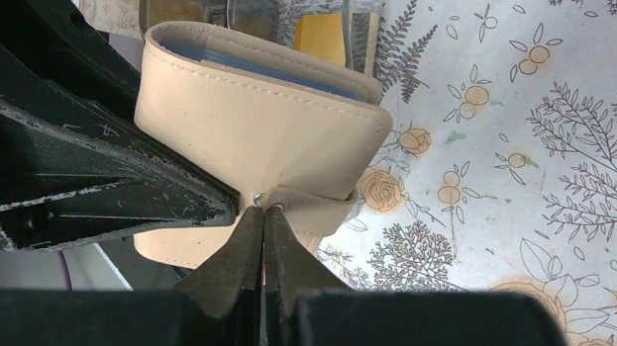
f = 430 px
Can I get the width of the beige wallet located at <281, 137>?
4.8 cm

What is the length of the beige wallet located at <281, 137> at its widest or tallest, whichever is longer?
7.4 cm

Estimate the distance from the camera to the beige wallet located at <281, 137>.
12.8 cm

